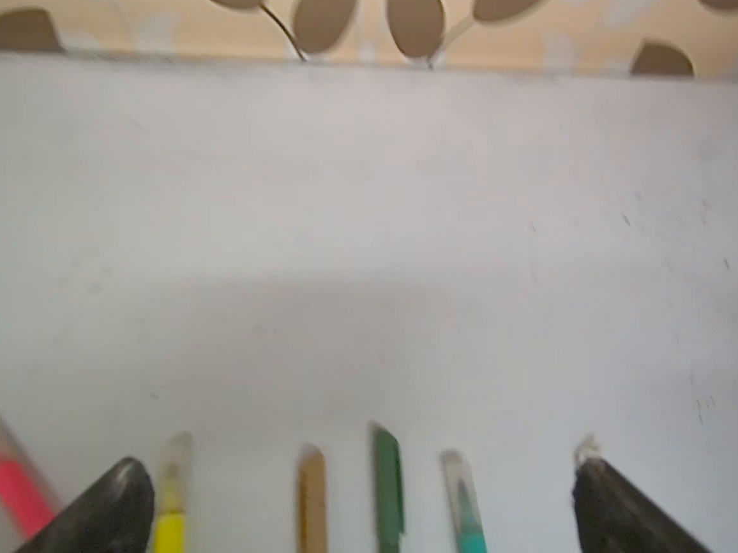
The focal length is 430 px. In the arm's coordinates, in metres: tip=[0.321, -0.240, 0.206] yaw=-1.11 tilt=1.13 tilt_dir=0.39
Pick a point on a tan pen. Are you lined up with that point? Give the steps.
Tan pen: pixel (313, 522)
Going straight down, the gripper lands at: (316, 547)
Error right in the image ≈ -0.002 m
Error up in the image ≈ 0.011 m
Image right, in the arm's axes = (cos(yaw), sin(yaw)) = (cos(-1.11), sin(-1.11)) = (0.445, -0.896)
Image up, in the arm's axes = (-sin(yaw), cos(yaw)) = (0.896, 0.445)
Move = error right × image right + error up × image up = -0.002 × (0.445, -0.896) + 0.011 × (0.896, 0.445) = (0.009, 0.007) m
Target = tip + move = (0.321, -0.240) + (0.009, 0.007) = (0.330, -0.233) m
Length of the move = √(0.009² + 0.007²) = 0.011 m
Lined up (within 0.02 m)? 0.011 < 0.02, so yes
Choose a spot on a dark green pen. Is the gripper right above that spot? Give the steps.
Dark green pen: pixel (389, 494)
Going straight down, the gripper lands at: (316, 547)
Error right in the image ≈ 0.042 m
Error up in the image ≈ 0.025 m
Image right, in the arm's axes = (cos(yaw), sin(yaw)) = (cos(-1.11), sin(-1.11)) = (0.445, -0.896)
Image up, in the arm's axes = (-sin(yaw), cos(yaw)) = (0.896, 0.445)
Move = error right × image right + error up × image up = 0.042 × (0.445, -0.896) + 0.025 × (0.896, 0.445) = (0.041, -0.027) m
Target = tip + move = (0.321, -0.240) + (0.041, -0.027) = (0.362, -0.267) m
Length of the move = √(0.041² + (-0.027)²) = 0.049 m
Lined up (within 0.02 m)? 0.049 ≥ 0.02, so no
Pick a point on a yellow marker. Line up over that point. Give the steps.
Yellow marker: pixel (168, 547)
Going straight down, the gripper lands at: (316, 547)
Error right in the image ≈ -0.081 m
Error up in the image ≈ 0.000 m
Image right, in the arm's axes = (cos(yaw), sin(yaw)) = (cos(-1.11), sin(-1.11)) = (0.445, -0.896)
Image up, in the arm's axes = (-sin(yaw), cos(yaw)) = (0.896, 0.445)
Move = error right × image right + error up × image up = -0.081 × (0.445, -0.896) + 0.000 × (0.896, 0.445) = (-0.036, 0.073) m
Target = tip + move = (0.321, -0.240) + (-0.036, 0.073) = (0.285, -0.167) m
Length of the move = √((-0.036)² + 0.073²) = 0.081 m
Lined up before moving (within 0.02 m)? 0.081 ≥ 0.02, so no
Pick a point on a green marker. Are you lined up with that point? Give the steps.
Green marker: pixel (472, 536)
Going straight down, the gripper lands at: (316, 547)
Error right in the image ≈ 0.094 m
Error up in the image ≈ 0.006 m
Image right, in the arm's axes = (cos(yaw), sin(yaw)) = (cos(-1.11), sin(-1.11)) = (0.445, -0.896)
Image up, in the arm's axes = (-sin(yaw), cos(yaw)) = (0.896, 0.445)
Move = error right × image right + error up × image up = 0.094 × (0.445, -0.896) + 0.006 × (0.896, 0.445) = (0.047, -0.082) m
Target = tip + move = (0.321, -0.240) + (0.047, -0.082) = (0.368, -0.322) m
Length of the move = √(0.047² + (-0.082)²) = 0.095 m
Lined up (within 0.02 m)? 0.095 ≥ 0.02, so no
